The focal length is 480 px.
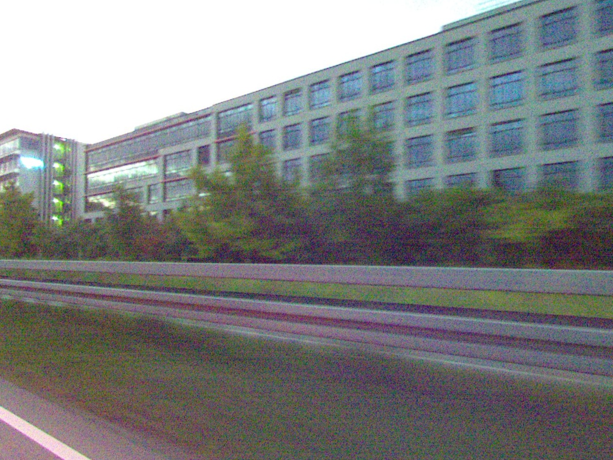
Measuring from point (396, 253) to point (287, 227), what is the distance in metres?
7.31

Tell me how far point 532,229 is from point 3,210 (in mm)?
59945

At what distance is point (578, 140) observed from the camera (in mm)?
32351

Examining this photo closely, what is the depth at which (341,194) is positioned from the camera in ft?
94.5

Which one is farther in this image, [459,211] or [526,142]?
[526,142]

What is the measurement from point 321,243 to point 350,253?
2.28 metres

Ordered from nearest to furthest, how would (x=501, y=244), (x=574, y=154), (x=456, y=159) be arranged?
1. (x=501, y=244)
2. (x=574, y=154)
3. (x=456, y=159)

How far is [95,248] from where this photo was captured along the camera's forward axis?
50745 millimetres

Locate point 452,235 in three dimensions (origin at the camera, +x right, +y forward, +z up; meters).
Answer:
(8.36, 27.50, -0.34)

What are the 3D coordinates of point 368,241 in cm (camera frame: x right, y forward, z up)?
(399, 3118, -72)

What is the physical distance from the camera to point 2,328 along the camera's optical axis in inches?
350

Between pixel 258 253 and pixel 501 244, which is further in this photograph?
pixel 258 253

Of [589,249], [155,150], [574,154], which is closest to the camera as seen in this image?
[589,249]

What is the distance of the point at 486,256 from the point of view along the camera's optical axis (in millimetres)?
24889

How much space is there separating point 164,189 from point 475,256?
148 feet

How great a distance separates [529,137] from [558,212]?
38.9 ft

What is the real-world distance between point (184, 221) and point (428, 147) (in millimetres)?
20109

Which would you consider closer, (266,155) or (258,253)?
(258,253)

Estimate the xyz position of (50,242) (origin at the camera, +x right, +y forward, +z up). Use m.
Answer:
(-29.64, 55.42, -1.38)

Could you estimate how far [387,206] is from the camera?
92.7 ft

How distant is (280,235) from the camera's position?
111 feet

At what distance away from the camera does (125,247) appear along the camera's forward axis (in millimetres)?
43186

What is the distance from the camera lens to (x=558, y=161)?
108 ft
